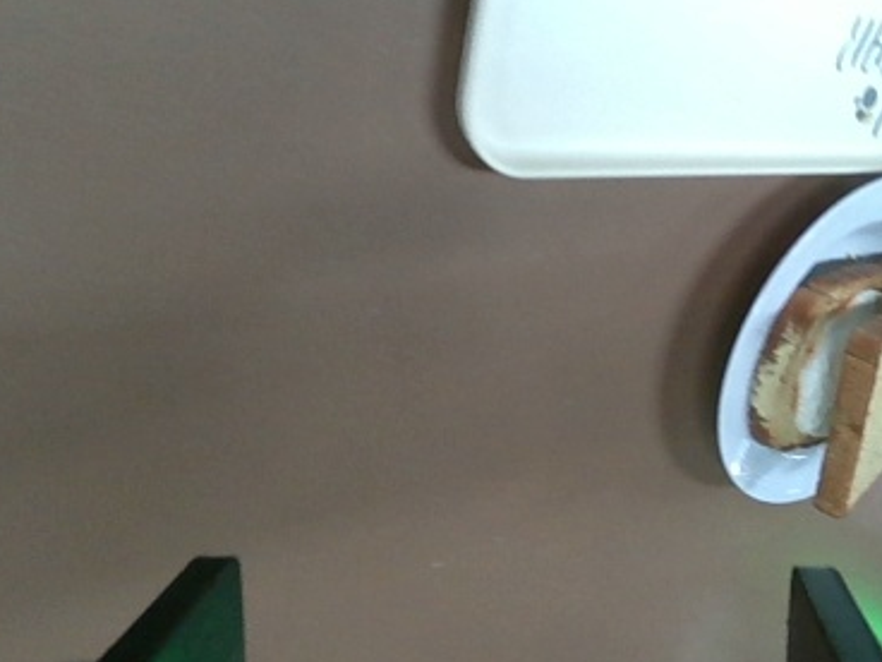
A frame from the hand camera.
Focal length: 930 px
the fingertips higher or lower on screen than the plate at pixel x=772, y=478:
lower
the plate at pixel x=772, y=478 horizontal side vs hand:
right
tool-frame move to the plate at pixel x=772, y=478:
right 5.1 inches, down 4.1 inches, forward 15.6 inches
